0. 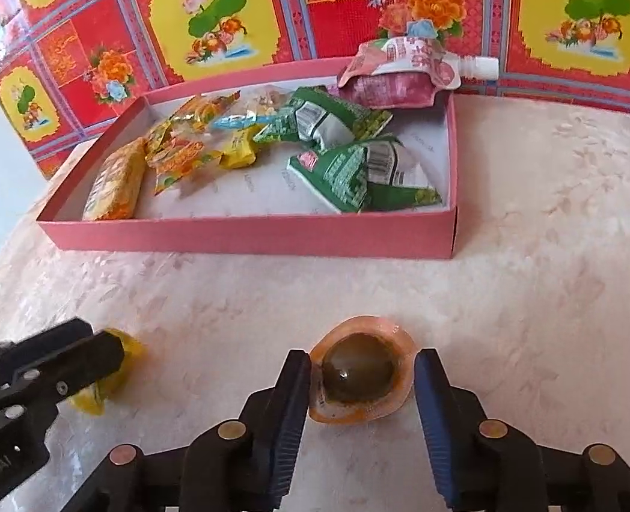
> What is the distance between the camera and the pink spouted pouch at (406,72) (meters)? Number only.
0.187
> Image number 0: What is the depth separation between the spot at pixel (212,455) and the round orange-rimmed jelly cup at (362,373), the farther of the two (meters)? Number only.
0.050
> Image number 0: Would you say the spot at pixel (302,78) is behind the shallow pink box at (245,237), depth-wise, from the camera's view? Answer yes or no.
Yes
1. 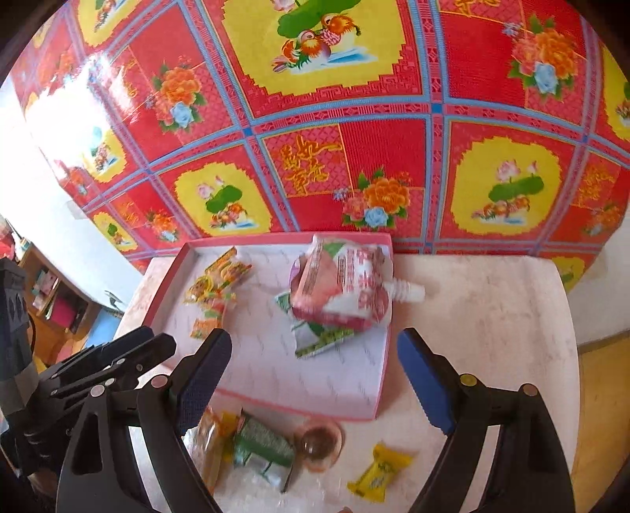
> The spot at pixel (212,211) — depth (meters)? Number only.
0.259
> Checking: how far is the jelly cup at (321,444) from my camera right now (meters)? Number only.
0.149
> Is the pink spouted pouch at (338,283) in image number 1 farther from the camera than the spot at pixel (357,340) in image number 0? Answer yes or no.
Yes
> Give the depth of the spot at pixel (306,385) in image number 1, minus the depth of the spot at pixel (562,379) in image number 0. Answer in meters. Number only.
0.074
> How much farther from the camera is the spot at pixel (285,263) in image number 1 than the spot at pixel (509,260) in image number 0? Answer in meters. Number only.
0.124
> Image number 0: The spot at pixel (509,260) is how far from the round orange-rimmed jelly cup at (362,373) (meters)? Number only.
0.091
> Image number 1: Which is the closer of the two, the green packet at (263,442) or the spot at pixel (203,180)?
green packet at (263,442)
